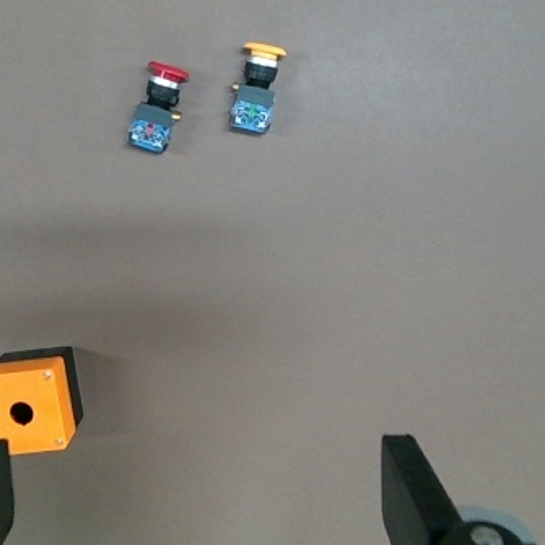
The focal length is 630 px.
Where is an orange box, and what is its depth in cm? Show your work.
Location: (30, 396)
Edges: (23, 352), (37, 451)
Size in the image = √((37 − 23)² + (451 − 352)²) = 100 px
Actual size ≈ 9.3 cm
Depth = focal length × actual size / size in the image = 630 × 9.3 / 100 = 58.6 cm
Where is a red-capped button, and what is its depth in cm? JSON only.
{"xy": [160, 69], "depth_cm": 55.8}
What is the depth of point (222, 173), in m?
0.597
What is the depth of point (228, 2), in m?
0.573
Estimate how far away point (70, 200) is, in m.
0.602
